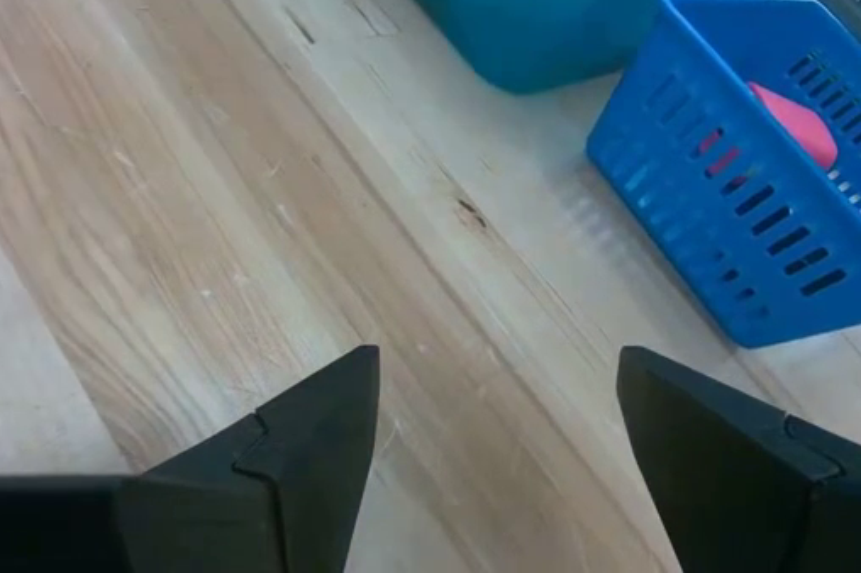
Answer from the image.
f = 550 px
Prompt: What is the distance that the fingertips are from the teal bin @ (543,21)?
A: 15.4 inches
B: 4.7 inches
C: 2.6 inches
D: 8.5 inches
Response: B

Prompt: Q: how far are the fingertips from the blue basket @ (811,250)?
A: 5.6 inches
B: 8.0 inches
C: 2.7 inches
D: 3.9 inches
Response: D

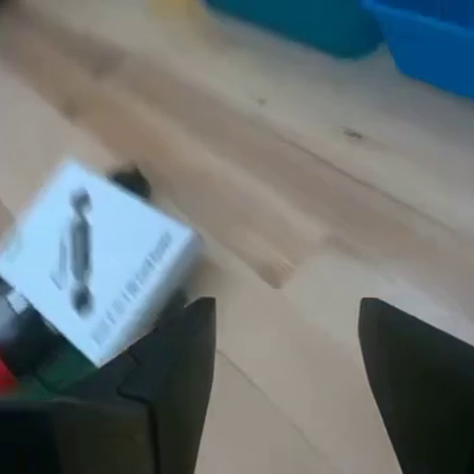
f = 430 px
Prompt: What is the distance that the fingertips are from the white box @ (132,269)?
A: 1.2 inches
B: 0.5 inches
C: 5.6 inches
D: 2.6 inches
Response: C

